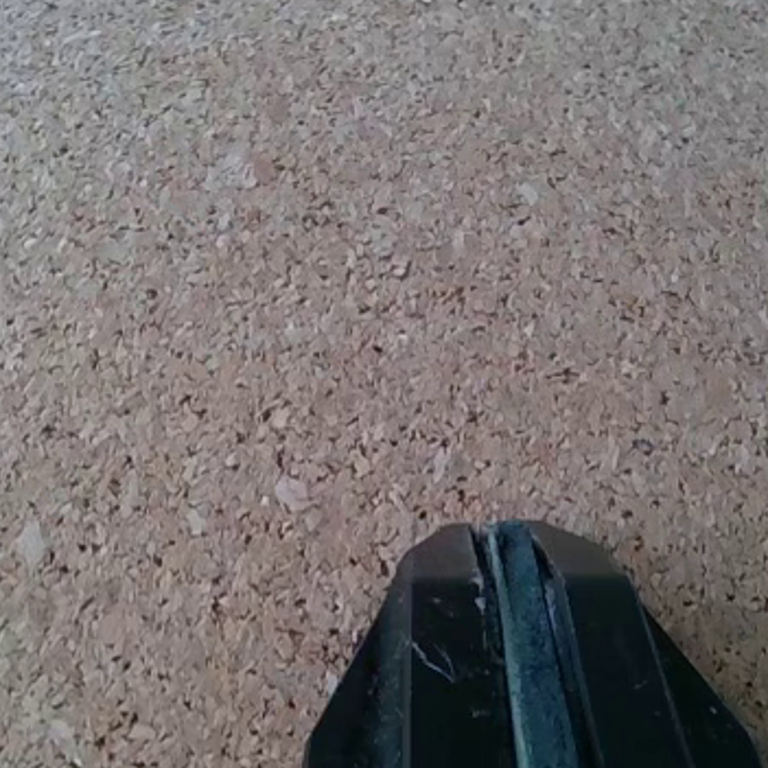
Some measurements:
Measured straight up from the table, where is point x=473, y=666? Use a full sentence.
Point x=473, y=666 is 3.2 centimeters above the table.
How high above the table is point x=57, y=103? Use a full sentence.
Relative to the table, the height of point x=57, y=103 is 0.0 centimeters.
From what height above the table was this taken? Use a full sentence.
The lens's height over the table is 10.3 centimeters.
